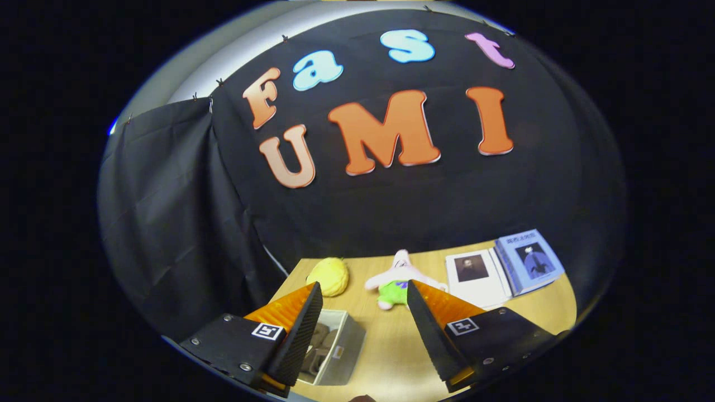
### Along the viewing direction, how far away is the point at (418, 84)?
[A] 41 in [B] 20 in
B

### distance from camera to the point at (449, 227)?
[A] 15 in [B] 28 in [C] 53 in [D] 8 in
B

### Can you tell if the white book at (476, 277) is more than 8 in away from the camera?
[A] Yes [B] No
A

### Is the camera more than 37 in away from the yellow fuzzy ball at (329, 274)?
[A] Yes [B] No
B

### Which of these two is further from the camera: the point at (490, 186), the point at (233, 132)?
[A] the point at (490, 186) [B] the point at (233, 132)
B

### What's nearer the camera in this picture, the point at (453, 193) or the point at (409, 95)?
[A] the point at (409, 95) [B] the point at (453, 193)
A

### Can you tell how far the point at (474, 122) is from the camera?
[A] 14 in [B] 20 in
B

